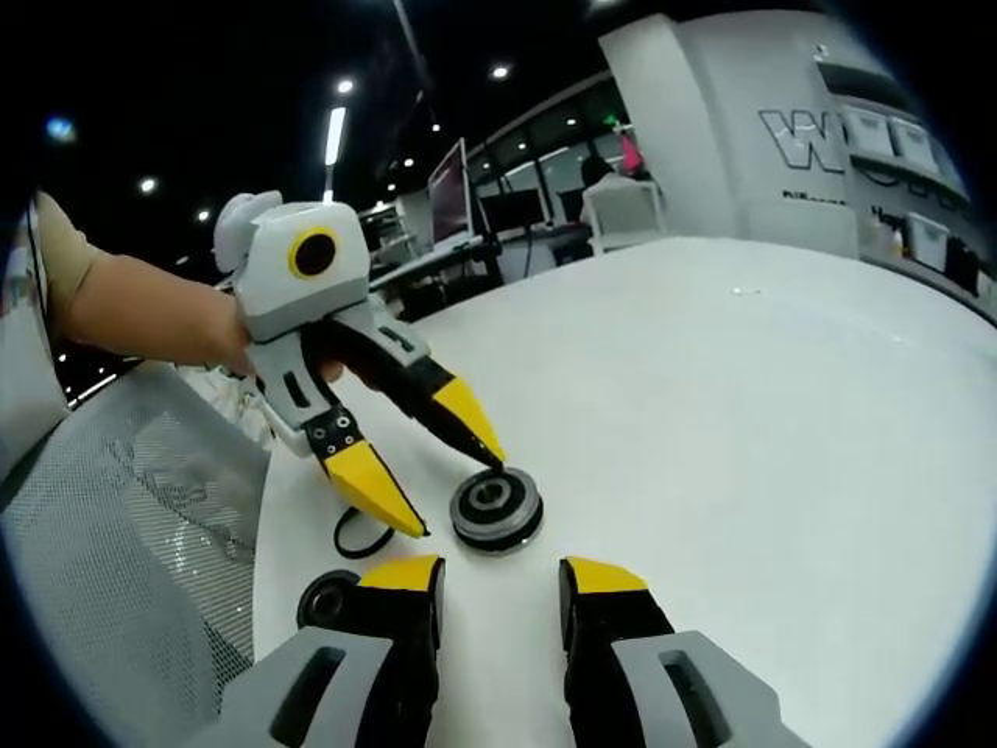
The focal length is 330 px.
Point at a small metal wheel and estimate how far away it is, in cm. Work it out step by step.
Pixel: (496, 507)
Endpoints: (453, 526), (539, 497)
Size in pixels = √((539 − 453)² + (526 − 497)²) = 91 px
Physical size ≈ 4.0 cm
Distance = focal length × physical size / size in pixels = 330 × 4.0 / 91 = 14.5 cm
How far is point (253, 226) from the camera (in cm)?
11.7
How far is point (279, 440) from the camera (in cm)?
31.0
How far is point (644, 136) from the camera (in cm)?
162.0
